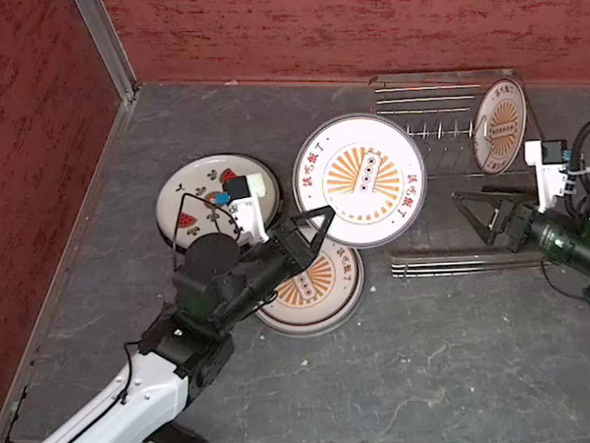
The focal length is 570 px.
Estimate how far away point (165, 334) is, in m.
0.61
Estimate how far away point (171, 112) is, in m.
1.20
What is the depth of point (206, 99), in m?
1.23
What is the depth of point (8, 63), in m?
0.88
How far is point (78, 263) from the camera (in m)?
0.99
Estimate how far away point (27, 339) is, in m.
0.93
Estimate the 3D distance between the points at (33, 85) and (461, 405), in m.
0.85
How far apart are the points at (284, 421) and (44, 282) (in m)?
0.50
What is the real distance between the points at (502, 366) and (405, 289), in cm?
18.9
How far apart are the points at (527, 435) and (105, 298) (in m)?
0.69
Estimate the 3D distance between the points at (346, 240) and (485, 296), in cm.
31.7
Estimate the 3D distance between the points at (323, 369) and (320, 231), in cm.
25.8
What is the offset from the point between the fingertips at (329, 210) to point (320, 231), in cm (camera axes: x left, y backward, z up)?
0.9, 3.0, -2.4
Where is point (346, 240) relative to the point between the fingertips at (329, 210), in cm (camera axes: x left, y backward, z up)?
-2.4, 1.8, -3.8
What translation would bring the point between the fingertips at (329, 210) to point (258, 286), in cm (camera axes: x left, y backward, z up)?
7.6, 10.1, -7.7
